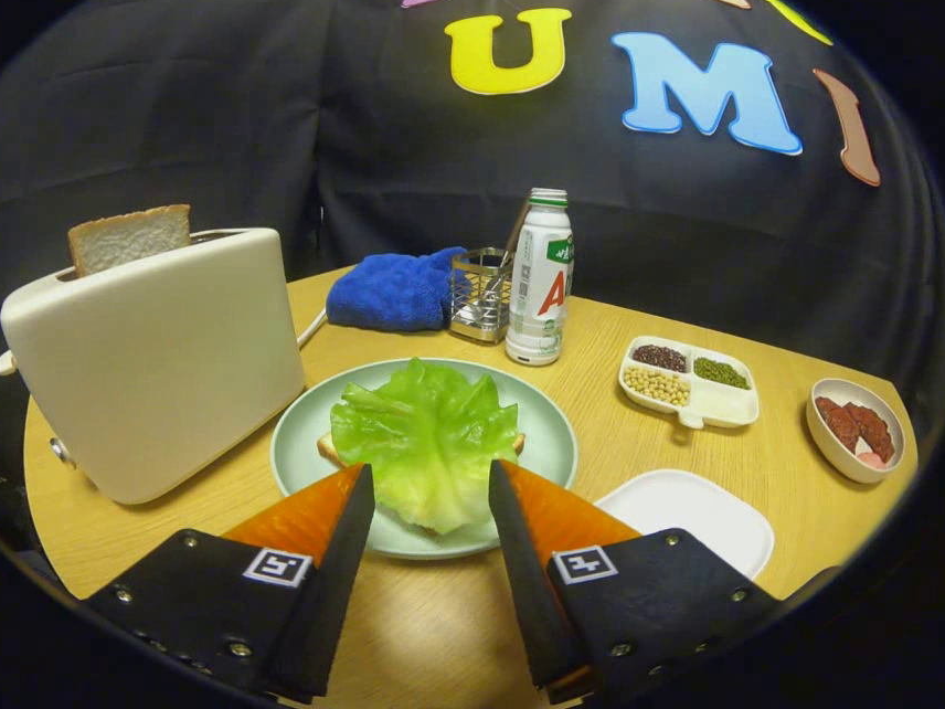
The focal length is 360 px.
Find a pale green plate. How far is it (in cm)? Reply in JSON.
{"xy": [300, 467], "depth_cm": 21.1}
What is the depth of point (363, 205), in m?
0.916
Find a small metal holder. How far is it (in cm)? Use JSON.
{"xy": [482, 318], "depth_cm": 43.0}
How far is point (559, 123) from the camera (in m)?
0.562
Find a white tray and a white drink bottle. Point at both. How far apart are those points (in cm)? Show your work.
White tray: at (722, 406), depth ≈ 25.7 cm
White drink bottle: at (541, 287), depth ≈ 34.5 cm
Offset in the image plane ≈ 21.5 cm
Depth offset = 34.5 − 25.7 = 8.8 cm
Distance = √(offset in the image plane² + depth offset²) = √(21.5² + 8.8²) = 23.2 cm
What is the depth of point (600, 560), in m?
0.062
